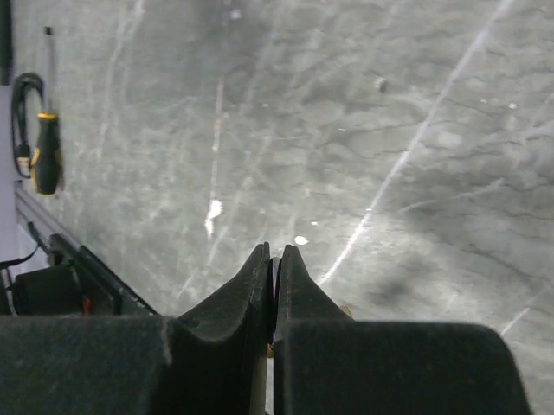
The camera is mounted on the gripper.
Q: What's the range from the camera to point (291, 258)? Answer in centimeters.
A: 12.5
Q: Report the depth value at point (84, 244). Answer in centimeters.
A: 46.8
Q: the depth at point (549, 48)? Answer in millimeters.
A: 124
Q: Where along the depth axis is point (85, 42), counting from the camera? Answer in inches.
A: 15.1
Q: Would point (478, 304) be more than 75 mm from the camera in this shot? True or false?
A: True.
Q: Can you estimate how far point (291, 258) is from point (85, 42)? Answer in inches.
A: 14.7
